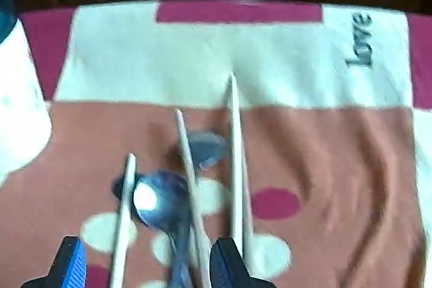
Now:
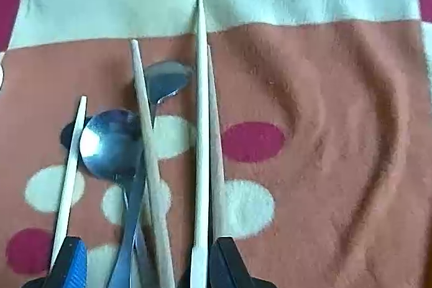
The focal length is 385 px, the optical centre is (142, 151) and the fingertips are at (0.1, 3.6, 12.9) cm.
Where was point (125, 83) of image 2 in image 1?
[169, 147]
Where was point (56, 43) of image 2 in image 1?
[102, 101]
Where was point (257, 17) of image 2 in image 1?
[280, 100]
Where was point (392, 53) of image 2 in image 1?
[387, 135]
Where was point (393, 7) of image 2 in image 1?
[391, 96]
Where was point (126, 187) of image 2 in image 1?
[174, 235]
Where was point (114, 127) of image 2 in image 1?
[165, 186]
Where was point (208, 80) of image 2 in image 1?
[240, 151]
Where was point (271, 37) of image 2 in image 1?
[291, 118]
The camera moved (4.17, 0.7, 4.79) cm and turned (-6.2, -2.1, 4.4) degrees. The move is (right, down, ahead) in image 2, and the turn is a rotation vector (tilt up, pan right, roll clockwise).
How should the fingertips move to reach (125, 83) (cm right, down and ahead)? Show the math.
Same point in image 1: (169, 147)
Lens distortion: small
With the camera's turn undone = (169, 147) rotated by (6.2, 2.1, -4.4) degrees = (181, 102)
Parallax in x = 181 - 125 = 56 px
Pixels from centre = 181 - 142 = 39 px
Depth = (focal length × move right - pixels from centre × move ahead) / parallax = (385 × 4.17 - 39 × 4.79) / 56 = (1605.45 - 186.81) / 56 = 1418.64 / 56 = 25.3 cm
Right of the camera = (x - centre x) × depth / focal length = (125 - 142) × 25.3 / 385 = -1.1 cm
Down from the camera = (y - centre y) × depth / focal length = (83 - 151) × 25.3 / 385 = -4.5 cm
Offset = (right, down, depth) - fingertips = (-1.1, -4.5, 25.3) - (0.1, 3.6, 12.9) = (-1.2, -8.1, 12.4) cm
Between the fingers? no
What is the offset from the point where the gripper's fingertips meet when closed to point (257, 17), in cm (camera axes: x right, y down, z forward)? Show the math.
Same point in image 1: (280, 100)
Lens distortion: noticeable, but triangulation still works here
With the camera's turn undone = (280, 100) rotated by (6.2, 2.1, -4.4) degrees = (293, 44)
Parallax in x = 293 - 257 = 36 px
Pixels from centre = 293 - 142 = 151 px
Depth = (focal length × move right - pixels from centre × move ahead) / parallax = (385 × 4.17 - 151 × 4.79) / 36 = (1605.45 - 723.29) / 36 = 882.16 / 36 = 24.5 cm
Right of the camera ≈ 8.0 cm
Down from the camera ≈ -9.2 cm
Offset = (right, down, depth) - fingertips = (8.0, -9.2, 24.5) - (0.1, 3.6, 12.9) = (7.9, -12.8, 11.6) cm
Between the fingers? no
